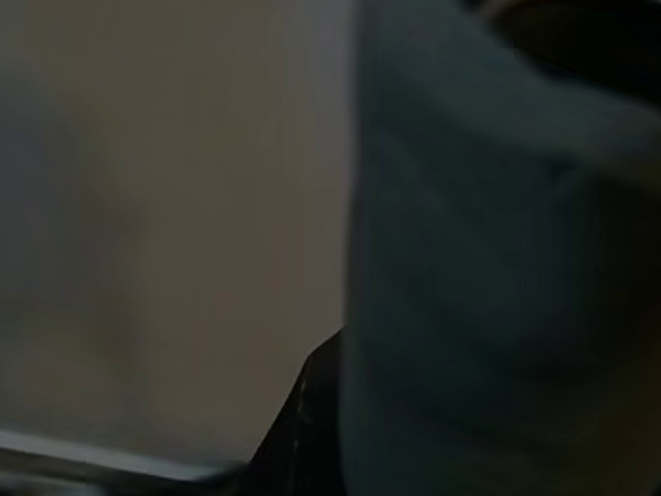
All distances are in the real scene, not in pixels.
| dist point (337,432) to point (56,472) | 732 mm. |
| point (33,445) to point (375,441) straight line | 728 mm. |
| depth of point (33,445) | 715 mm. |
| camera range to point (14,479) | 729 mm. |
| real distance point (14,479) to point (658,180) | 773 mm. |
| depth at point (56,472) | 732 mm. |
